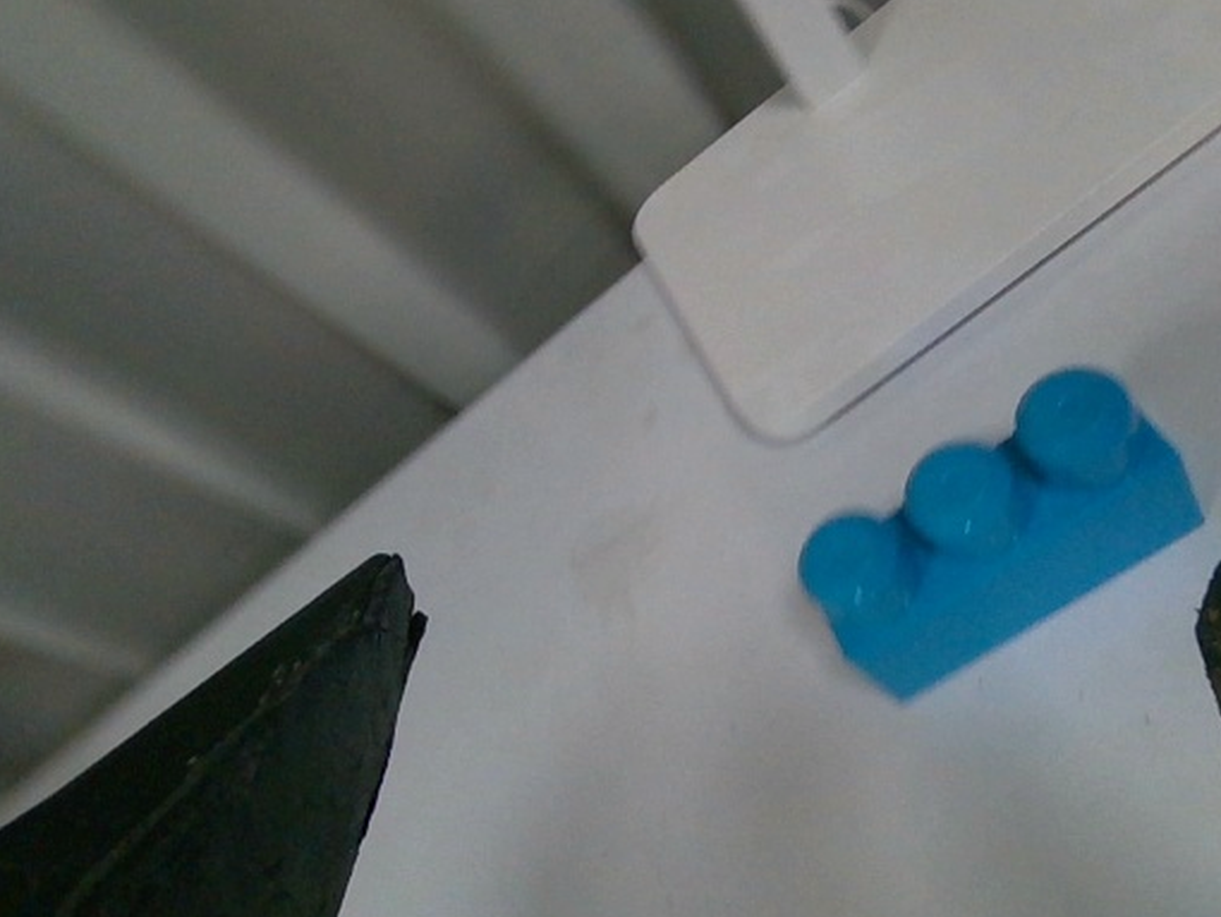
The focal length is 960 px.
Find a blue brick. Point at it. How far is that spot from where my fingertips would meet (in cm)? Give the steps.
Where the fingertips would meet: pixel (799, 589), depth ≈ 10.2 cm
Blue brick: pixel (1004, 532), depth ≈ 23.4 cm
Forward = object depth − fingertip depth = 23.4 − 10.2 = 13.2 cm
Right of the fingertips ≈ 6.4 cm
Down from the fingertips ≈ 1.0 cm
Total distance = √(forward² + right² + down²) = √(13.2² + 6.4² + 1.0²) = 14.7 cm
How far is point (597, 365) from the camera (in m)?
0.436
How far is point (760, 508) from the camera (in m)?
0.342
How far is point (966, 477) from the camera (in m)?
0.233
